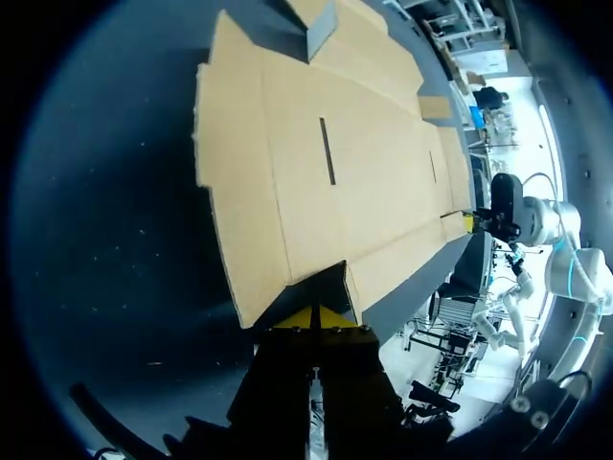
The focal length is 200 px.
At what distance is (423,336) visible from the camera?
189.2 cm

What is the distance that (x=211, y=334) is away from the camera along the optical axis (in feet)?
0.241

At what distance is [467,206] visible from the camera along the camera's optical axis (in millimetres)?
250

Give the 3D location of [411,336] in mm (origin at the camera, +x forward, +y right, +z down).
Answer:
(1778, 1018, 1057)

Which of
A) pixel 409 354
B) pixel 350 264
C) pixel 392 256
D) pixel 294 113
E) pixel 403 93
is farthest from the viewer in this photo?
pixel 409 354

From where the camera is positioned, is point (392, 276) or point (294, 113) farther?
point (392, 276)

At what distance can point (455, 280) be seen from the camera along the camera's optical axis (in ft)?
3.279

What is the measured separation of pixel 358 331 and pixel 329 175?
86mm

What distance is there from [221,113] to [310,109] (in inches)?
2.26

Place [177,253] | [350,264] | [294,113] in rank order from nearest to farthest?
[177,253], [294,113], [350,264]

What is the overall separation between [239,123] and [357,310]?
0.127 m

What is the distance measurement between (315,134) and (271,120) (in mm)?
29

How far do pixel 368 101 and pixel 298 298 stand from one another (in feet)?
0.536

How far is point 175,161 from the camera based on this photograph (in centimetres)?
6.3

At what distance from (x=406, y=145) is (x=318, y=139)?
0.119 m

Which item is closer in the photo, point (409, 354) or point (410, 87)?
point (410, 87)

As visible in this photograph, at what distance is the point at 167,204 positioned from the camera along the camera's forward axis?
62 mm

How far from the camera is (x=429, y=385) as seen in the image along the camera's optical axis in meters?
3.108

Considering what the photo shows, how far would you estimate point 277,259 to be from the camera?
0.090 m

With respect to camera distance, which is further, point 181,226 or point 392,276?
point 392,276

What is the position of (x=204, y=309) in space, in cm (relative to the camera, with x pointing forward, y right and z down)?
(7.2, -4.7, 3.1)

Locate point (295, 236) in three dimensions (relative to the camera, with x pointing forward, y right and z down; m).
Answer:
(0.098, -0.010, 0.000)

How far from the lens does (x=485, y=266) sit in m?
0.930
